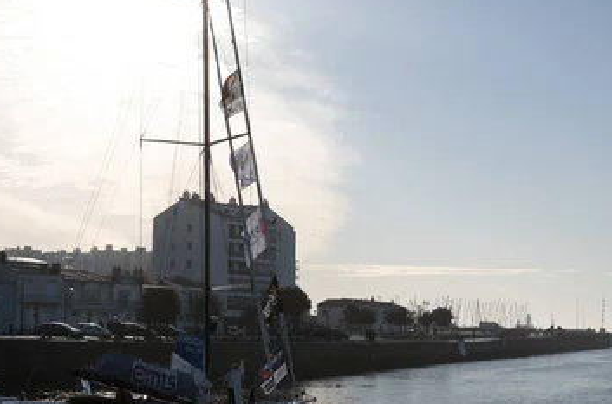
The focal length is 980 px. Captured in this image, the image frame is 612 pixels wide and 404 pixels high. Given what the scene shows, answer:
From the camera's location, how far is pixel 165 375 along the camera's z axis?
42.6 metres

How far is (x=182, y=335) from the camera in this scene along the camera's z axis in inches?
1740

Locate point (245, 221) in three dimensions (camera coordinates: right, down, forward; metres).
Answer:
(-2.98, 0.95, 48.12)

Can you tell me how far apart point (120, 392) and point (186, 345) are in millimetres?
3885

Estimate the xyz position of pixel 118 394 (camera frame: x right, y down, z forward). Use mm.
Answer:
(-8001, 8224, 41576)

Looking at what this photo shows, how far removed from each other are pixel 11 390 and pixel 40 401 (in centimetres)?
1613

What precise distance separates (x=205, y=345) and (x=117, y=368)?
518 cm

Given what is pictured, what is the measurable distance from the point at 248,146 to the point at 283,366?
11.3 meters

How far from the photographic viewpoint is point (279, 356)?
161ft

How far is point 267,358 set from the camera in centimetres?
4808

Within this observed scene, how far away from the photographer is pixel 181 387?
1686 inches

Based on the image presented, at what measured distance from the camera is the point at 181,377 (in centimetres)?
4310

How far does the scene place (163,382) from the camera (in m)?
42.4

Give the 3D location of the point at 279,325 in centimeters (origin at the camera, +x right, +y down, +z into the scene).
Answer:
(-138, 652, 5170)

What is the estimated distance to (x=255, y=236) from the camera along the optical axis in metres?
47.8

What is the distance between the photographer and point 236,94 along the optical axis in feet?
163
